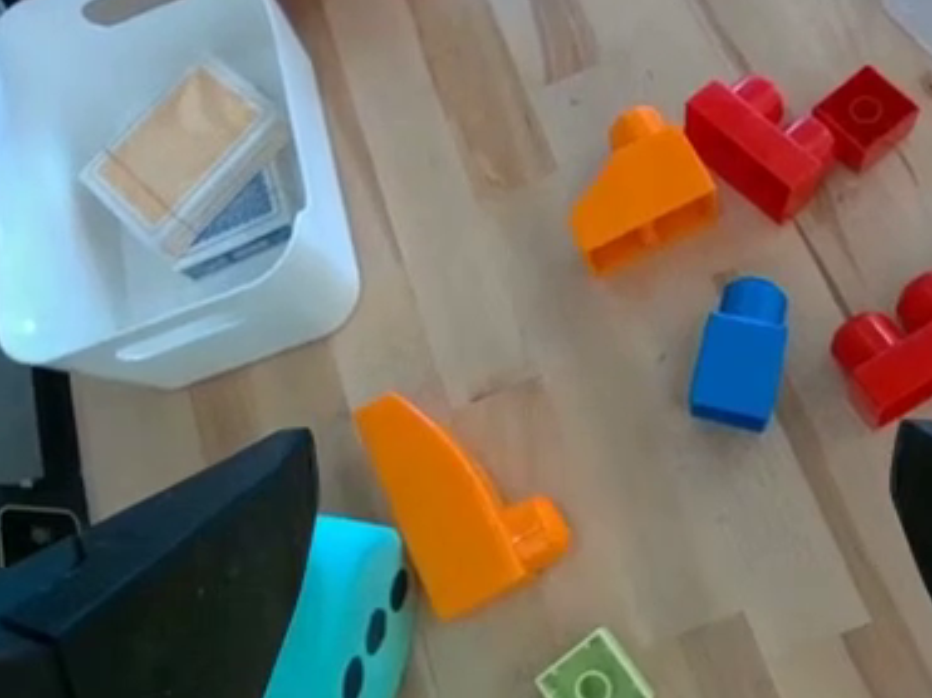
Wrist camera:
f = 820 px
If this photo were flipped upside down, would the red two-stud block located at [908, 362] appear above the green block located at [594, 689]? No
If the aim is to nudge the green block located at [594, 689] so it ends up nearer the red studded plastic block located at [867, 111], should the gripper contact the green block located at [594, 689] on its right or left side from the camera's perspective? Left
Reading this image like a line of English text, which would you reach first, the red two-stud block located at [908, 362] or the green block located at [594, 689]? The green block
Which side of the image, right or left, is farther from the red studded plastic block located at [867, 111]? Left
